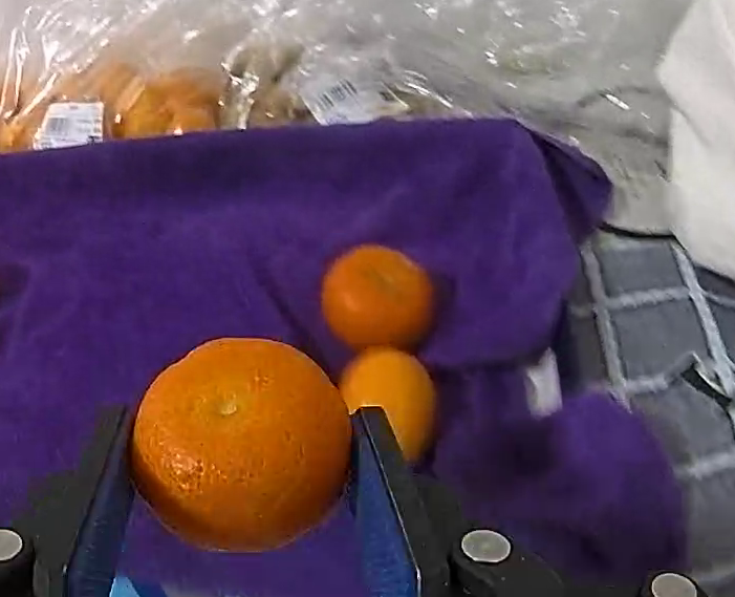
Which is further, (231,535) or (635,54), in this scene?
(635,54)

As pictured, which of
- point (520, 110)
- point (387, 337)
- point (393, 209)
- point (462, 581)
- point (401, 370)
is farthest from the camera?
point (520, 110)

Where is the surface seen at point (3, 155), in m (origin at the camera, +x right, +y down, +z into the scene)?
(-0.207, -0.082, 0.323)

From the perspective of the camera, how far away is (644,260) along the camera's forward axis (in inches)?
10.48

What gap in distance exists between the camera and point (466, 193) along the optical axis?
29.1 cm

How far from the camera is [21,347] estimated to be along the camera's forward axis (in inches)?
10.19

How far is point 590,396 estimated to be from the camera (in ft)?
0.606

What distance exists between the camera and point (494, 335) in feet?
0.747

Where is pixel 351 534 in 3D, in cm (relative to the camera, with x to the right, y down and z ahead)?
(-0.2, 6.1, 16.1)

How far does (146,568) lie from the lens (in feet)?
0.585

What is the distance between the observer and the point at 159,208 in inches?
12.54

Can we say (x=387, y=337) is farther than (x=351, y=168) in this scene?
No

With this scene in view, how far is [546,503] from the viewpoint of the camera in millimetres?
166

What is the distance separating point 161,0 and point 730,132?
1.116 feet

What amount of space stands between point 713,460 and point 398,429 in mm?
111

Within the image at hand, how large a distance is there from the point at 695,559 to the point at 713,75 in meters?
0.204

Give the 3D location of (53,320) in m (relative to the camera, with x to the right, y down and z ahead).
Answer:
(-0.142, 0.011, 0.270)

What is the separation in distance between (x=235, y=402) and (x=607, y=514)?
10.7 cm

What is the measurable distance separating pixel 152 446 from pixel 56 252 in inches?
9.67

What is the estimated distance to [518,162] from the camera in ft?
0.917

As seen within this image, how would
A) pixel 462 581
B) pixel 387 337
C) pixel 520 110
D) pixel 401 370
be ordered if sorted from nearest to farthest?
pixel 462 581 → pixel 401 370 → pixel 387 337 → pixel 520 110

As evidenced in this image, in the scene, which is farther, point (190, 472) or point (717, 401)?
point (717, 401)

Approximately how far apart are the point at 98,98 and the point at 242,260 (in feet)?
0.577
